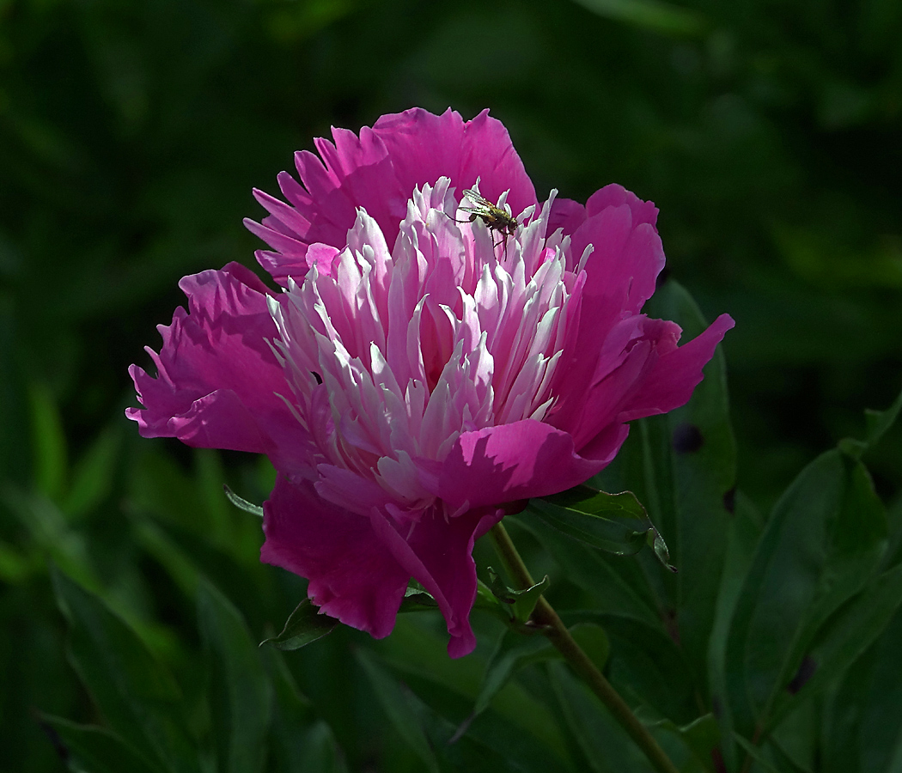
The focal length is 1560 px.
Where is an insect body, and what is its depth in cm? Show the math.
Position in the image: (490, 216)
Opposite edges: (464, 193), (513, 234)
Size in pixels = √((513 − 464)² + (234 − 193)²) = 64 px
Physical size ≈ 1.4 cm
Depth = focal length × physical size / size in pixels = 1560 × 1.4 / 64 = 34.1 cm
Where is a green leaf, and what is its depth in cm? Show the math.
Position in the image: (687, 489)
Opposite edges: (677, 283), (702, 690)
Size in pixels = √((702 − 677)² + (690 − 283)²) = 408 px
Physical size ≈ 10.7 cm
Depth = focal length × physical size / size in pixels = 1560 × 10.7 / 408 = 40.9 cm
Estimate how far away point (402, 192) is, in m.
0.344
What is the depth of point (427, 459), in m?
0.305
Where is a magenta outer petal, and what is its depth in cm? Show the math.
Position in the image: (382, 180)
Opposite edges: (247, 227), (509, 137)
Size in pixels = √((509 − 247)² + (227 − 137)²) = 277 px
Physical size ≈ 6.1 cm
Depth = focal length × physical size / size in pixels = 1560 × 6.1 / 277 = 34.4 cm
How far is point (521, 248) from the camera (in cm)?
32.3
